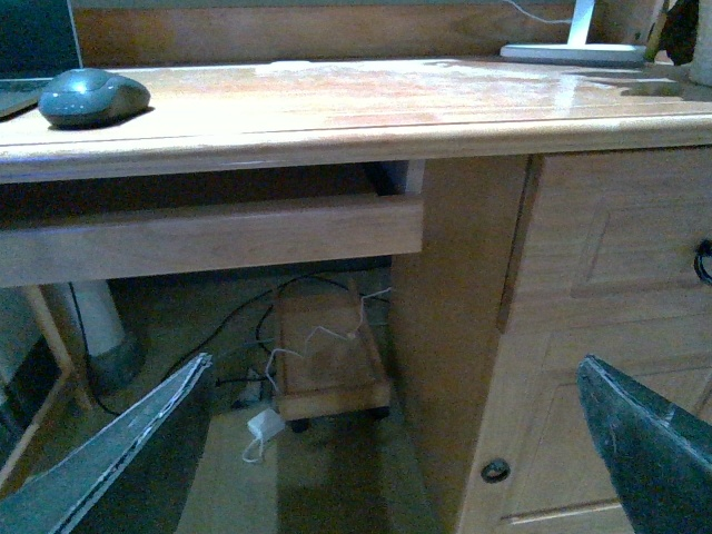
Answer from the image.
Depth aside, aligning with the mouse needs a move of 21 centimetres to the left and 2 centimetres up.
The approach depth from the fingertips to the mouse is about 26 centimetres.
